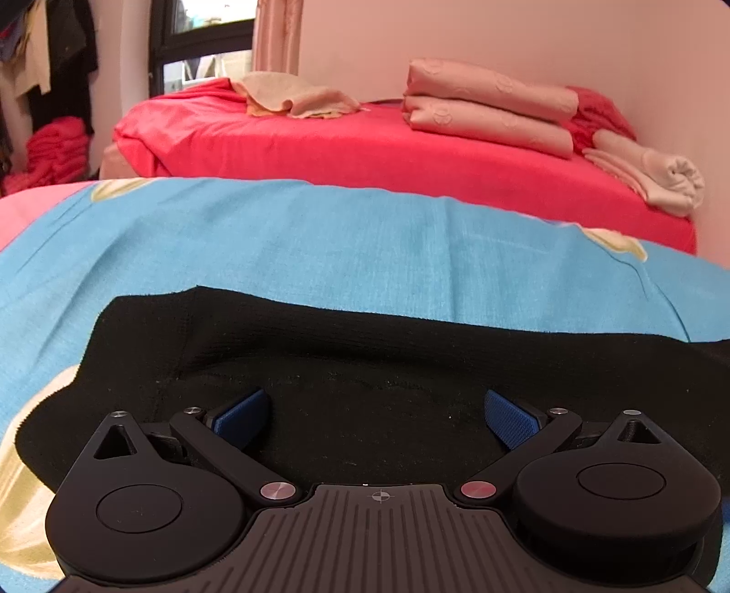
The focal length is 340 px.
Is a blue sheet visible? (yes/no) yes
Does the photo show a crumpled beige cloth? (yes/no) yes
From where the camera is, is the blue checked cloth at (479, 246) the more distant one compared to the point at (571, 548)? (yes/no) This image doesn't seem to have a blue checked cloth in it.
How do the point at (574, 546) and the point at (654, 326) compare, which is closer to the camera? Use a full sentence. Of the point at (574, 546) and the point at (654, 326), the lower depth value goes to the point at (574, 546).
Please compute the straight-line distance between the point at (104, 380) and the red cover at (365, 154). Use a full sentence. The 3D distance between the point at (104, 380) and the red cover at (365, 154) comes to 660 millimetres.
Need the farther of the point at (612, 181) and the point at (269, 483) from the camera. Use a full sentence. Ranking the point at (612, 181) and the point at (269, 483) by depth, the farther comes out as the point at (612, 181).
